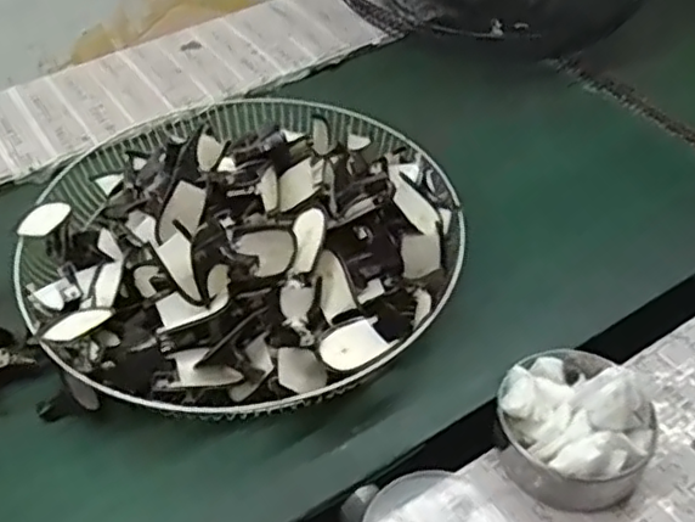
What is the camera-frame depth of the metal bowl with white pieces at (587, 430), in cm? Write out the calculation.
Opposite edges: (577, 349), (577, 511)
Actual size across the line of sight ≈ 12.7 cm
Size in the image = 511 − 349 = 162 px
Focal length ≈ 750 px
Distance = focal length × actual size / size in the image = 750 × 12.7 / 162 = 58.8 cm
